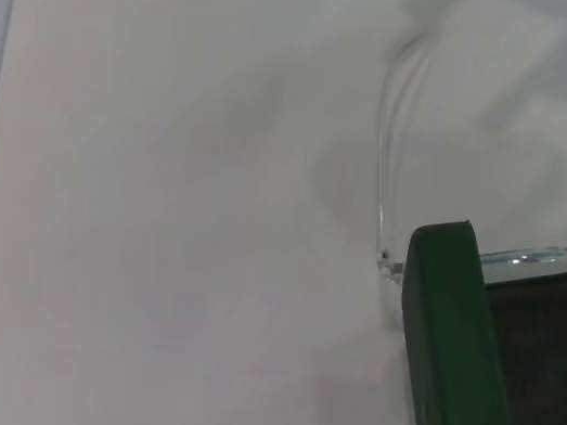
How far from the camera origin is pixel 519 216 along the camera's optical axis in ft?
0.90

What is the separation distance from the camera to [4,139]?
1.490 ft

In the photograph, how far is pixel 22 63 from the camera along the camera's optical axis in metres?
0.48

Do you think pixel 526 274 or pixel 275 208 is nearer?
pixel 526 274

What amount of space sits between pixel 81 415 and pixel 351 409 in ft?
0.48

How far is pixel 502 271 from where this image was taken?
0.882ft

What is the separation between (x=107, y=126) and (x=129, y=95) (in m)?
0.02

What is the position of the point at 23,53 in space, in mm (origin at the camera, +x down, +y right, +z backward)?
(-117, -191, -484)

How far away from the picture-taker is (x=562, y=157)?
27.6cm

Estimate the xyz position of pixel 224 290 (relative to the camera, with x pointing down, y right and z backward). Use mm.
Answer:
(39, -29, -327)

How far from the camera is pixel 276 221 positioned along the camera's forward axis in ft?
1.08

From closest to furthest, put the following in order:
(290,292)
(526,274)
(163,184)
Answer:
(526,274)
(290,292)
(163,184)

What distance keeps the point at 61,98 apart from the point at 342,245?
0.797 ft

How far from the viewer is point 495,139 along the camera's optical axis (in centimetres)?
29.2

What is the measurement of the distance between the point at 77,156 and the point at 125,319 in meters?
0.12

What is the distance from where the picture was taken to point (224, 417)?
301 mm

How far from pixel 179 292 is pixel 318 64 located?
0.14 metres

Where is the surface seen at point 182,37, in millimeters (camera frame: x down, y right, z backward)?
(-110, -63, -414)

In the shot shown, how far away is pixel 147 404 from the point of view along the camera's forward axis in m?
0.32

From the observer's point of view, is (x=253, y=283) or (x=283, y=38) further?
(x=283, y=38)

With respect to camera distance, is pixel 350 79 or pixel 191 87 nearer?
pixel 350 79

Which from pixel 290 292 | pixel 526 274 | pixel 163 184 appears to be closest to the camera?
pixel 526 274

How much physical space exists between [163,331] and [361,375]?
11.0 centimetres
